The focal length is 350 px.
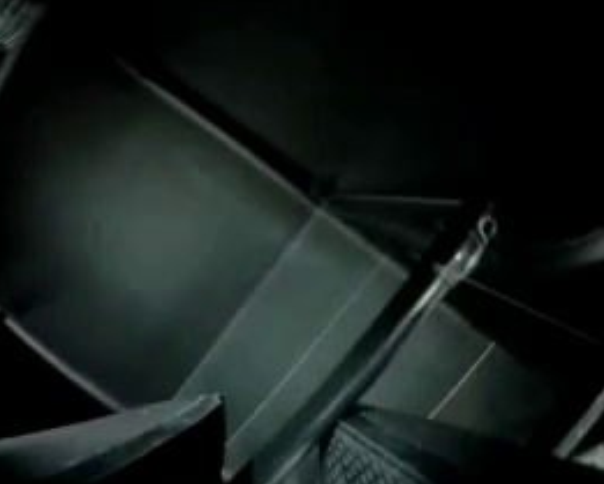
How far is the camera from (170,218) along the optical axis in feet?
0.972

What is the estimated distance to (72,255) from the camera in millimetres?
291

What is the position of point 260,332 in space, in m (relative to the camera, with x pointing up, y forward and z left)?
(-0.084, 0.317, 0.038)

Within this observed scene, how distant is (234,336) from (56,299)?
0.597ft

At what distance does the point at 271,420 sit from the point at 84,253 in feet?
0.790

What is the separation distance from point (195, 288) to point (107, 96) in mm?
196

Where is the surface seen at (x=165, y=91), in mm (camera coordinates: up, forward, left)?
(134, 279, 121)

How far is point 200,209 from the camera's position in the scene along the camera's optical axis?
0.978 ft

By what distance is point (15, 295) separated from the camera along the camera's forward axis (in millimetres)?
290

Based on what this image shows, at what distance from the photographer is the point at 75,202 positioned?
285 millimetres

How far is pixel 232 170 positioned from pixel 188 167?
3.9cm

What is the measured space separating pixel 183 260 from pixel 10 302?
20.0 cm

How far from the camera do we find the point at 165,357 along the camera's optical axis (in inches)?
12.32

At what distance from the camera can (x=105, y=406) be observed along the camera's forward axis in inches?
12.18

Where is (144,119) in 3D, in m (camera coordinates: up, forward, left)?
(0.110, 0.282, 0.140)

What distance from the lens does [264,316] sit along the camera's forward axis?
0.315 metres

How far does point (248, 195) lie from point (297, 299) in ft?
0.340

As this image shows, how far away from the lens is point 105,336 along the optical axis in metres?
0.305
